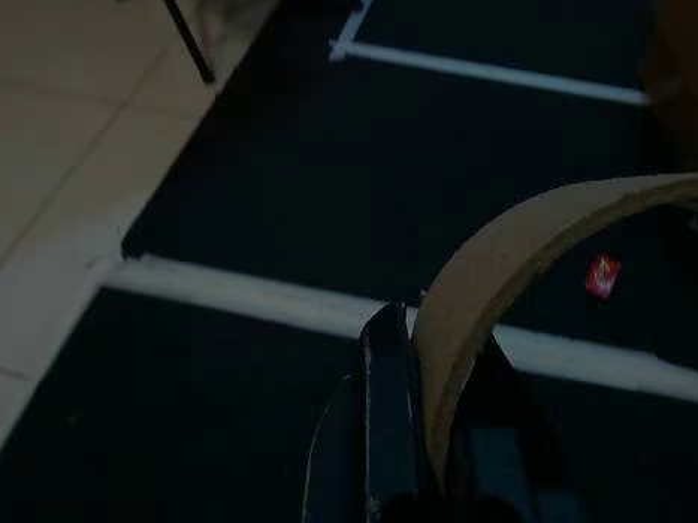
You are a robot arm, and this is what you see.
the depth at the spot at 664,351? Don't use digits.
eight hundred sixty-two millimetres
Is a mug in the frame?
no
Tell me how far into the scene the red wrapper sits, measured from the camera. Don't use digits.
nine hundred thirty-two millimetres
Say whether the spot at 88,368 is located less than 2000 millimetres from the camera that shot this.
yes
